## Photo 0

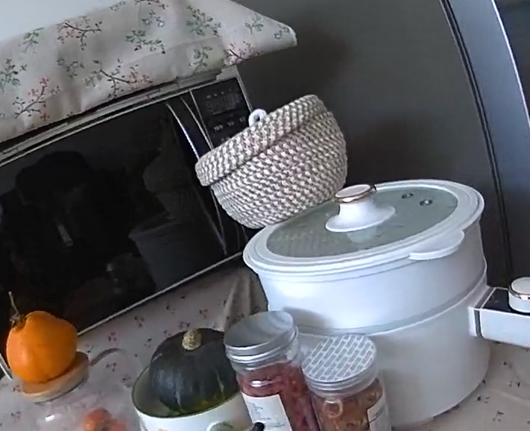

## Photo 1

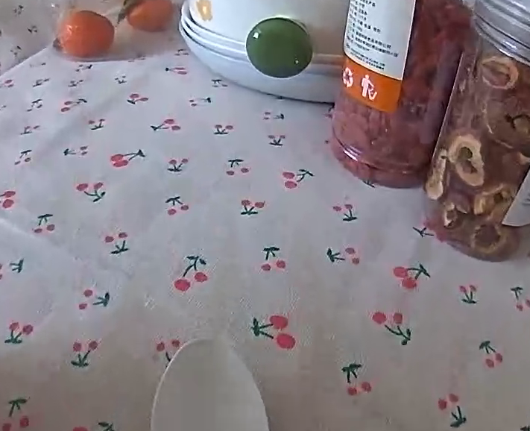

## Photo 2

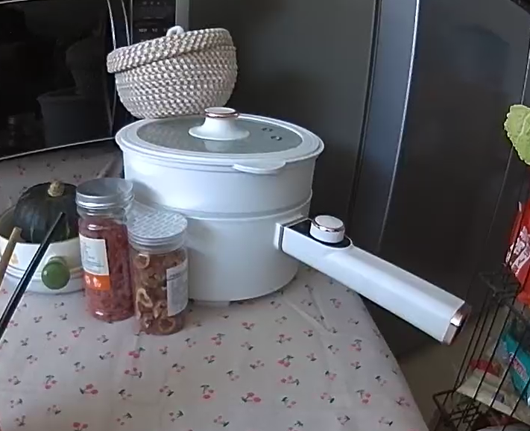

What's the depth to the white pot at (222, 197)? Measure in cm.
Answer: I'd estimate 45.0 centimetres.
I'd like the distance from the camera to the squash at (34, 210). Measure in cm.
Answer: Estimated at 49.5 centimetres.
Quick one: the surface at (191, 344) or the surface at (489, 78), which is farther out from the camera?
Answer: The surface at (489, 78) is farther.
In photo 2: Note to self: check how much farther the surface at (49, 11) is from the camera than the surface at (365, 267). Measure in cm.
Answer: Just about 14.1 centimetres.
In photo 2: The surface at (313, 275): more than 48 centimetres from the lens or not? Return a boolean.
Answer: True
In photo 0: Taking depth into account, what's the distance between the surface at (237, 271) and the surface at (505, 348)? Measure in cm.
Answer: Roughly 40.4 centimetres in a straight line.
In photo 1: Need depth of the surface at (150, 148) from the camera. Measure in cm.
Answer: Estimated at 24.0 centimetres.
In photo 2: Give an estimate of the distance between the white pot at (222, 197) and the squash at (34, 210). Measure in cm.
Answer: Around 23.2 centimetres.
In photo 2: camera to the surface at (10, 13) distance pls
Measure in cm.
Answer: Estimated at 53.6 centimetres.
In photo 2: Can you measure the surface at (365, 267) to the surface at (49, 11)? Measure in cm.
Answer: About 54.6 centimetres, straight-line.
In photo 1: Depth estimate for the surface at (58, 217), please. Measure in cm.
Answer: It's 19.9 centimetres away.
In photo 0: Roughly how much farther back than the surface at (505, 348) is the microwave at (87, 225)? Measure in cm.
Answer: Looks like 10.6 centimetres.
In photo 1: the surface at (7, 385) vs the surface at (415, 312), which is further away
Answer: The surface at (415, 312) sits farther back.
